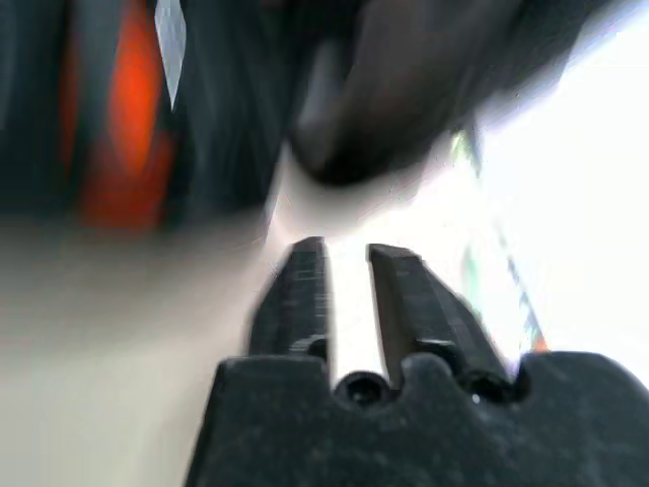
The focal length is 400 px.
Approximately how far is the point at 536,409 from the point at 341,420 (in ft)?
0.084

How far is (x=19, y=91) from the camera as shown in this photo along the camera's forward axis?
10.2 cm

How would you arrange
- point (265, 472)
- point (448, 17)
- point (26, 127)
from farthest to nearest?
point (448, 17), point (26, 127), point (265, 472)

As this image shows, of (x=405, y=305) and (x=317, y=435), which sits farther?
(x=405, y=305)

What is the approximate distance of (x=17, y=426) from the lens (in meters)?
0.085

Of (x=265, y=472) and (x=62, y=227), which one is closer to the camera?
(x=265, y=472)

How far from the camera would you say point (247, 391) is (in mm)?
55

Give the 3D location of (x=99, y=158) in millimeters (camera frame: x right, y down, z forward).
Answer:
(-62, -23, 111)

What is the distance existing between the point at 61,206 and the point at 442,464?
0.350 ft

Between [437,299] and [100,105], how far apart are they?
0.103 meters

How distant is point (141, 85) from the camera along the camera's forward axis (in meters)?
0.117

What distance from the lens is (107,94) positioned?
11.2 centimetres

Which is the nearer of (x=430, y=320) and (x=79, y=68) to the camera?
(x=430, y=320)

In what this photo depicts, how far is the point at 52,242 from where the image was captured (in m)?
0.101

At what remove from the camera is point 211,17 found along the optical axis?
0.127m

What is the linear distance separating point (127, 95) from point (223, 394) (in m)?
0.098

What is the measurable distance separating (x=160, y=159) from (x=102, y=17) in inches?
1.55

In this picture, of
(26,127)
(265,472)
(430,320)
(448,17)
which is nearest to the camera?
(265,472)

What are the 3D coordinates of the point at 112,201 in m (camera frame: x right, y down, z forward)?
(-0.058, -0.011, 0.112)

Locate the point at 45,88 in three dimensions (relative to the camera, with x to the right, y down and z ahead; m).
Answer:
(-0.071, -0.039, 0.103)

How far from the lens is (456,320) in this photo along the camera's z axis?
0.074m

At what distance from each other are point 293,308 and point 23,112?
0.089 metres

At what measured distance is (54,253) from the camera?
10.1cm
